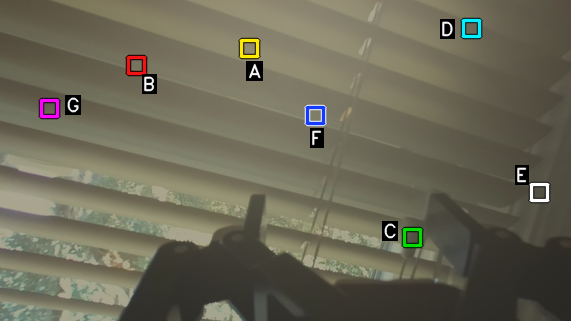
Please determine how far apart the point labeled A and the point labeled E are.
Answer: around 19.8 centimetres
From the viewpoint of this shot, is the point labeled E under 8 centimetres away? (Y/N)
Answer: N
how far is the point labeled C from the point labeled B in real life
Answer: around 18.5 centimetres
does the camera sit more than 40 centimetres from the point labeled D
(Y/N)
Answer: N
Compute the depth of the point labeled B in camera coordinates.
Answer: around 16.4 centimetres
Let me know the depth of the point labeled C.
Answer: around 20.4 centimetres
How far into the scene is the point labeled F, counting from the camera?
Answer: around 18.2 centimetres
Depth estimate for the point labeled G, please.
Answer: around 15.8 centimetres
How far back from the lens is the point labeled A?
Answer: around 17.2 centimetres
